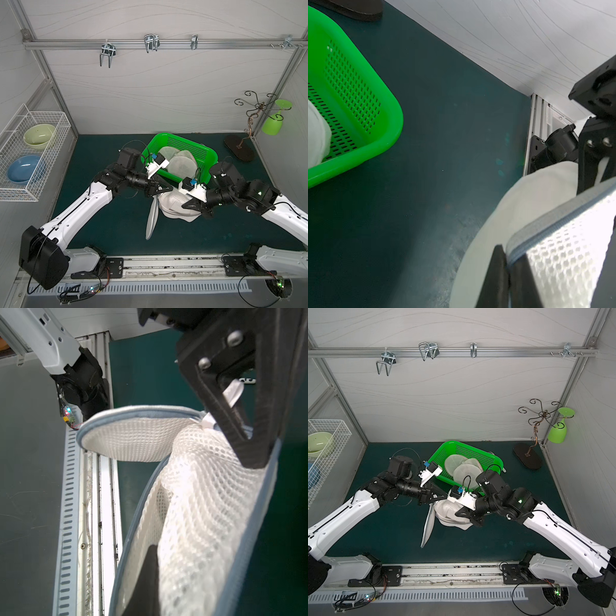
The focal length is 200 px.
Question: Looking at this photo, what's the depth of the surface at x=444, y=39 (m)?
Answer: 0.654 meters

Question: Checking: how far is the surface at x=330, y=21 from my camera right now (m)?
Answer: 0.350 meters

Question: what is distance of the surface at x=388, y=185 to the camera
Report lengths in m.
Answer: 0.359 meters

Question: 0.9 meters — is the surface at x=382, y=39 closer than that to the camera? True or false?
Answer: true

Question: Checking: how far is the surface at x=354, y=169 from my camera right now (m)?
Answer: 0.353 meters

